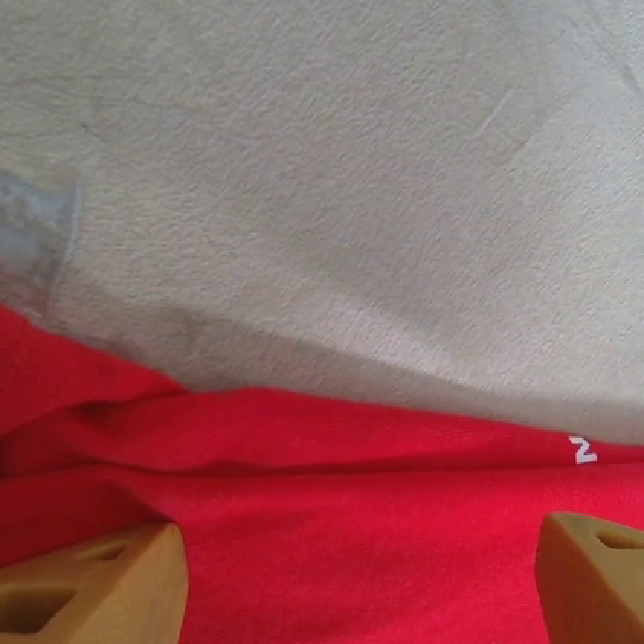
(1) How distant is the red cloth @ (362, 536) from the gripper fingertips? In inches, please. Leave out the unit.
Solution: 0.5
